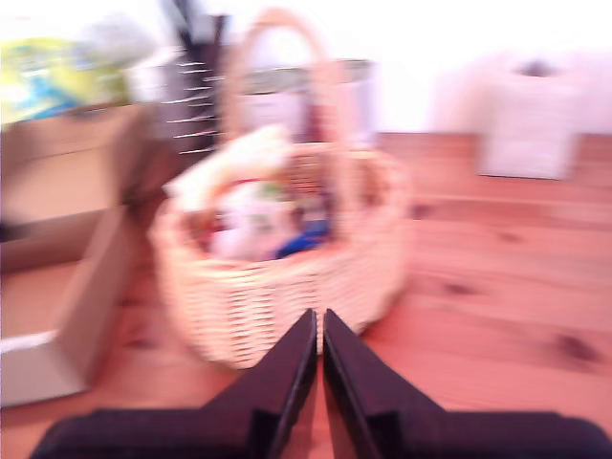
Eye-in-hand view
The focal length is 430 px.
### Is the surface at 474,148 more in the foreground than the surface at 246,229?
No.

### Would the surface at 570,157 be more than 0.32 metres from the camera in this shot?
Yes.

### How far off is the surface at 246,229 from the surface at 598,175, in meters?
0.454 metres.

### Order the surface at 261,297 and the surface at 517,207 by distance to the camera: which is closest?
The surface at 261,297.

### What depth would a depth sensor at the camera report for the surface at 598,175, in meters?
0.542 metres.

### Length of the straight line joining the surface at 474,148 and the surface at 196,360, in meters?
0.481 metres.

